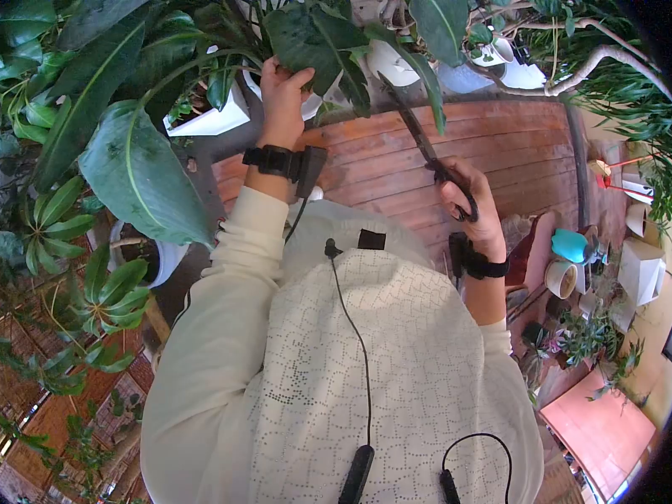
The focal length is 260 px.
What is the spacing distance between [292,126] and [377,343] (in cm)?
26.0

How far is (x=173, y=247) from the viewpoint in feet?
3.504

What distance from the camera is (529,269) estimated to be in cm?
94.8

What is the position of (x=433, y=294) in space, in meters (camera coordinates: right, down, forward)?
(0.124, 0.053, 0.307)

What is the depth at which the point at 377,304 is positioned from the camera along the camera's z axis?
10.37 inches

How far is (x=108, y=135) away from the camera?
0.200 m

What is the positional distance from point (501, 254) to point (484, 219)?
65mm

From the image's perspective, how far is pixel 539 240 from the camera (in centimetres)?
89.4

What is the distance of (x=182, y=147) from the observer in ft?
3.990

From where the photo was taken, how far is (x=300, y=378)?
0.168 m

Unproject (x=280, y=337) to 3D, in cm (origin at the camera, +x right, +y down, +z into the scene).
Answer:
(-4.2, 6.7, 19.2)

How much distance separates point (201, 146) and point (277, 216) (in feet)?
4.227

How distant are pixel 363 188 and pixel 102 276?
3.947 ft

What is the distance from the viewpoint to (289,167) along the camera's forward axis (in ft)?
1.015

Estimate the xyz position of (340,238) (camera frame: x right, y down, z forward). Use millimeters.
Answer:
(7, -19, 369)

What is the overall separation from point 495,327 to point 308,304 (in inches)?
11.85

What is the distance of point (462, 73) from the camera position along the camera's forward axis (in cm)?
100.3
